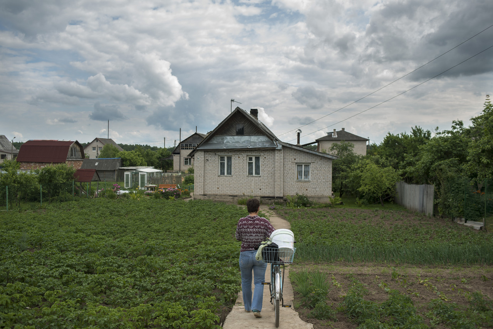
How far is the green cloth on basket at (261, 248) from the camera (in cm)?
480.5
